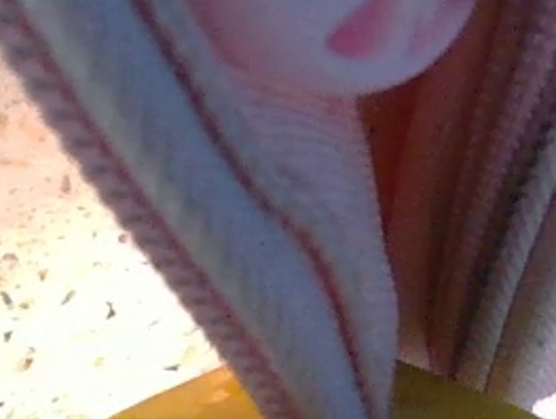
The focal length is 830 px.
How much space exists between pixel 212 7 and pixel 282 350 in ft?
0.081

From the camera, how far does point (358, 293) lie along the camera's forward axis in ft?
0.211

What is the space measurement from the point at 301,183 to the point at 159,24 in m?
0.016

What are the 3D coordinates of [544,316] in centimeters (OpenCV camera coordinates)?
(2.8, 1.1, 8.6)

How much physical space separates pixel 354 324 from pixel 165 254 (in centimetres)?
1.8

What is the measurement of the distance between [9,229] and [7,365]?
0.84 inches

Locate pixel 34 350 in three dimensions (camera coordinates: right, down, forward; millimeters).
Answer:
(-31, 18, 112)

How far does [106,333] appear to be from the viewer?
120mm

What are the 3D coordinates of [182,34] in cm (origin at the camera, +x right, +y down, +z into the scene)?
(-0.6, -1.1, 5.2)

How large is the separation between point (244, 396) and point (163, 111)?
1.46 inches

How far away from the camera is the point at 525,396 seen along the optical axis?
3.71 inches

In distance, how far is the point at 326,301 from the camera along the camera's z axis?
0.207 ft

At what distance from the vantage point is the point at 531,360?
0.297 feet

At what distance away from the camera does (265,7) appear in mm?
59

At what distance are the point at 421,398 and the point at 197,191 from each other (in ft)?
0.117

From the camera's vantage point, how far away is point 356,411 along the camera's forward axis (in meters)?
0.065

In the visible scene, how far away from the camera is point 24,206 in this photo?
0.097 m

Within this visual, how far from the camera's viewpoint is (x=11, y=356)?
109mm
